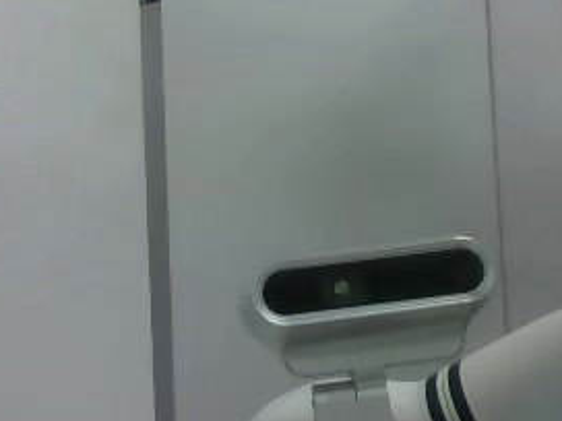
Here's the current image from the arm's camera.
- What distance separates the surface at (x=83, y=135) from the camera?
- 0.9 metres.
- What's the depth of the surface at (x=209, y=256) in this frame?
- 1.5 metres.
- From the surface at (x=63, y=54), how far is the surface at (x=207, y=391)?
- 0.7 metres.
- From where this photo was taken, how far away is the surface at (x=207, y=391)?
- 1.5 metres.
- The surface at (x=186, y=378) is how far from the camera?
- 1.5 metres.
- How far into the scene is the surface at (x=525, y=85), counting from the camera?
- 1.5 metres.
